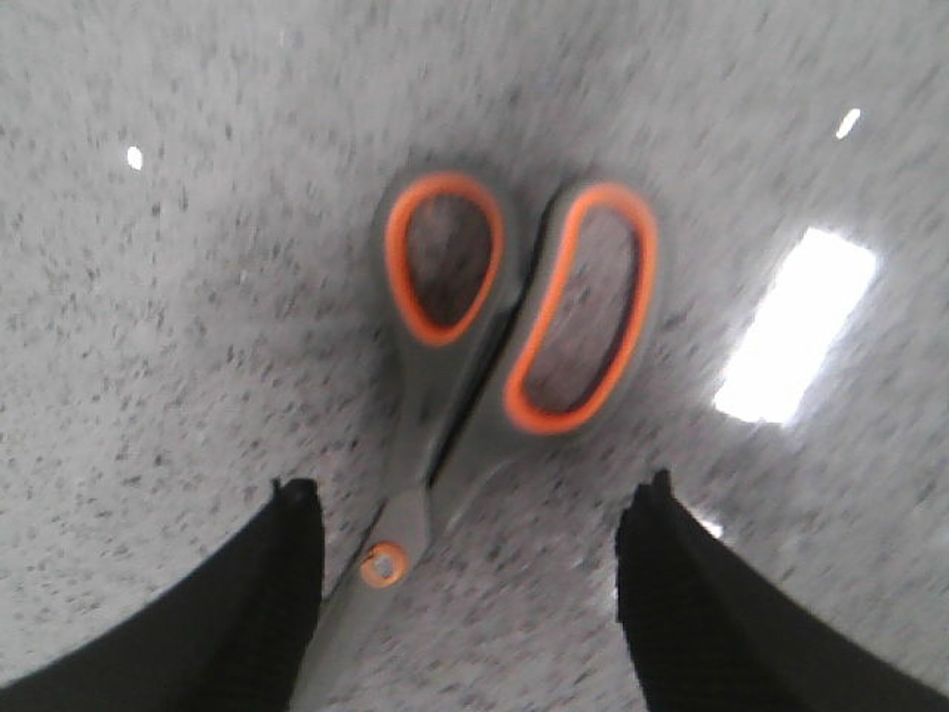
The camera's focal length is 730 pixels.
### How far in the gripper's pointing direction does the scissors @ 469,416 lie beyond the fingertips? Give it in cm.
7.4 centimeters ahead.

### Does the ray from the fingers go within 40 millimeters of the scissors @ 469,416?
Yes

